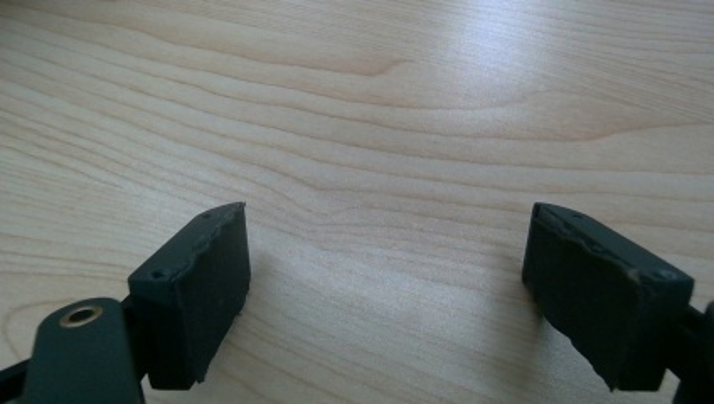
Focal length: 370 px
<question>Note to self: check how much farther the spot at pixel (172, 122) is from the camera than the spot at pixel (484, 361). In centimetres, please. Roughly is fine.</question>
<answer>4 cm</answer>
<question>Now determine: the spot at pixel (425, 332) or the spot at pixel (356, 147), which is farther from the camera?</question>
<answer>the spot at pixel (356, 147)</answer>
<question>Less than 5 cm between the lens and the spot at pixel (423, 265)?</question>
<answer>no</answer>
